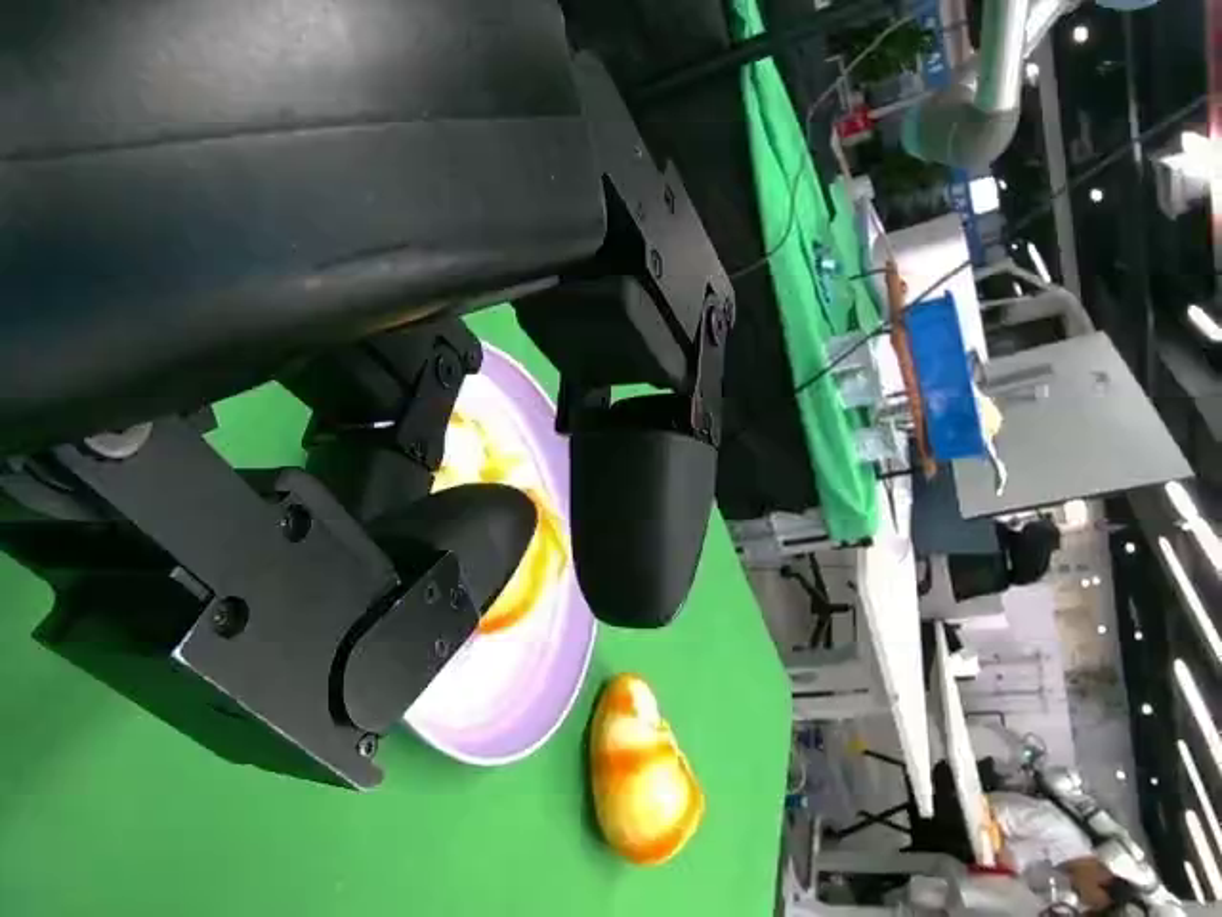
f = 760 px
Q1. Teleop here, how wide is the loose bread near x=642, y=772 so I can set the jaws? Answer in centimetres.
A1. Roughly 5.8 centimetres.

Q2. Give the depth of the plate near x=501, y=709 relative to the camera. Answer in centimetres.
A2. 36.2 centimetres from the camera.

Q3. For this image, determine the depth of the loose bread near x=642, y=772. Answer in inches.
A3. Depth: 16.2 inches.

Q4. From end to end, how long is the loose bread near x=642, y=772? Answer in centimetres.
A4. Probably 9.5 centimetres.

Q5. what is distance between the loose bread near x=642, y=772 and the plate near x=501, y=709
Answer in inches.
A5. Looks like 3.9 inches.

